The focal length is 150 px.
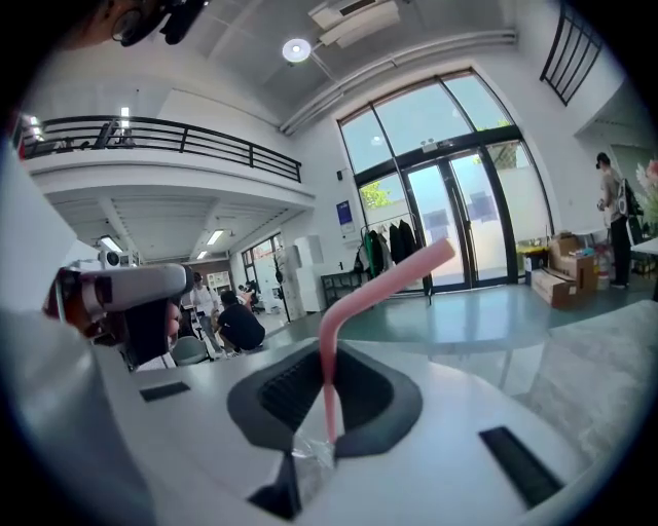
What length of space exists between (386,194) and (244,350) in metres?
3.530

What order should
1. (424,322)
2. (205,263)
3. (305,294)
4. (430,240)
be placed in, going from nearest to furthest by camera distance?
(424,322), (430,240), (305,294), (205,263)

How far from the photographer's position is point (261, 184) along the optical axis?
96.72 inches

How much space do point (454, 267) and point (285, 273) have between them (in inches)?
139.73

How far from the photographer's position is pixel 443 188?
7.262 ft

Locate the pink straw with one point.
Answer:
[326, 386]

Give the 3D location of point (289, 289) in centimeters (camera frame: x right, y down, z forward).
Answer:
(-101.7, 61.4, 361.0)

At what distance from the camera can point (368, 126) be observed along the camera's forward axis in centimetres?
270.3

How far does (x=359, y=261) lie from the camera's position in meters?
2.749

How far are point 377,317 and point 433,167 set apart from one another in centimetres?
280.1

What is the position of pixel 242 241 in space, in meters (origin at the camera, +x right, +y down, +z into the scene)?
(-3.376, -0.820, 5.321)

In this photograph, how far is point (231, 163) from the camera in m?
1.998

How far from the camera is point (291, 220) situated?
390.1 centimetres

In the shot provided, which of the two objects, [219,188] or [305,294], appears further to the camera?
[305,294]

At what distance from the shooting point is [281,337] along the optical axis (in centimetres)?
237.7

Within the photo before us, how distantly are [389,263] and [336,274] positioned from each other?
1037 mm

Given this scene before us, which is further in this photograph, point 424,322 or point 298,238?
point 298,238

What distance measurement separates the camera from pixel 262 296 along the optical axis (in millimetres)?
4887
